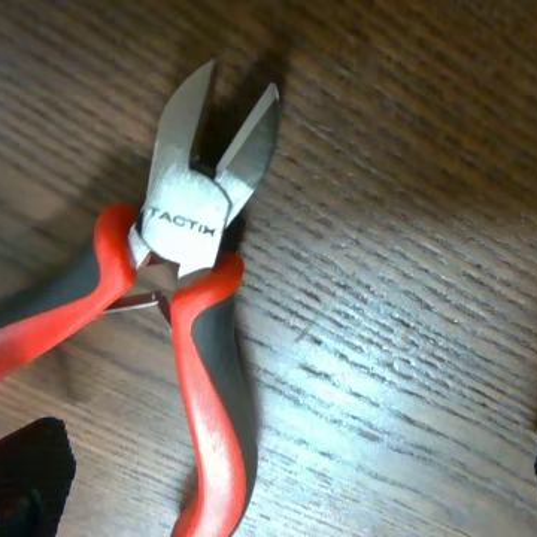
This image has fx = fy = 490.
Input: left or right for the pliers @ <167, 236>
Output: left
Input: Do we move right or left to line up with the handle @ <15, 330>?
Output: left
